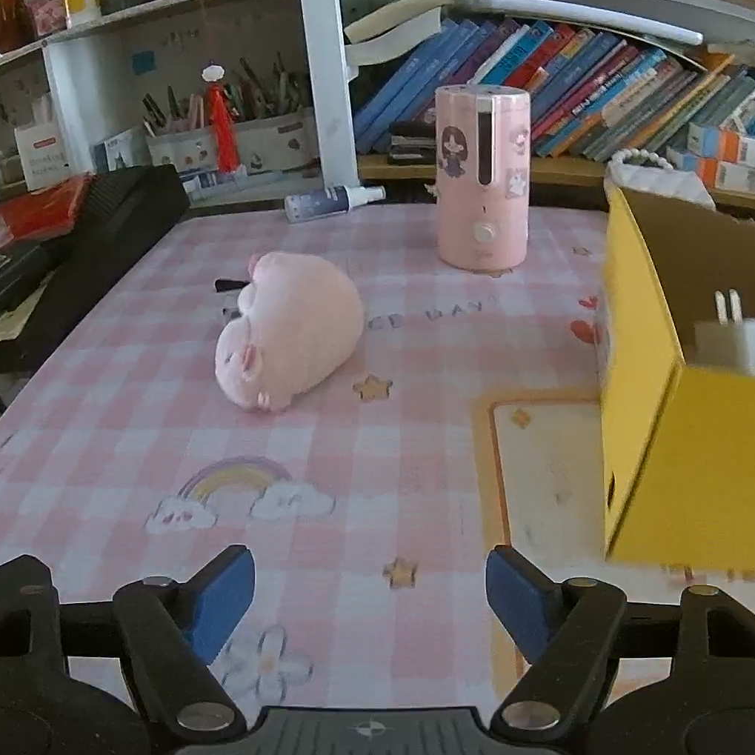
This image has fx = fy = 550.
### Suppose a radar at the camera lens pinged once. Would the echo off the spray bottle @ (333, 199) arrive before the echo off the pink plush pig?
No.

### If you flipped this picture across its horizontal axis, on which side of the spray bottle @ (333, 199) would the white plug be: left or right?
Right.

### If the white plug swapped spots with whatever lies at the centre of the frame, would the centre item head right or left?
Right.

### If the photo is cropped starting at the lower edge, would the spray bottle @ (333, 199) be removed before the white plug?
No.

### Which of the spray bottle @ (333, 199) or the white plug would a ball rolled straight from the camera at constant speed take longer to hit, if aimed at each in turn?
The spray bottle.

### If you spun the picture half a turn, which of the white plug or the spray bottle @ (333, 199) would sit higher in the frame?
The white plug.

